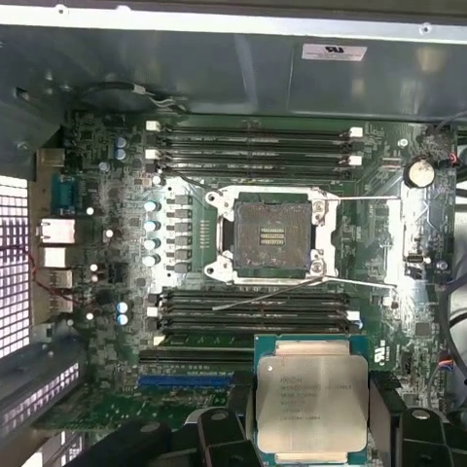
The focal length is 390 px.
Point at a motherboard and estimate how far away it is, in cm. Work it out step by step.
Pixel: (202, 233)
Edges: (43, 271), (449, 271)
Size in pixels = 449 - 43 = 406 px
Physical size ≈ 30.8 cm
Depth = focal length · physical size / size in pixels = 390 · 30.8 / 406 = 29.6 cm
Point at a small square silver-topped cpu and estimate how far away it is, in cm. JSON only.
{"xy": [310, 396], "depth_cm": 14.3}
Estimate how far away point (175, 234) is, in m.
0.30
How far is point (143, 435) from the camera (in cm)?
9.6
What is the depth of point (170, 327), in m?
0.30
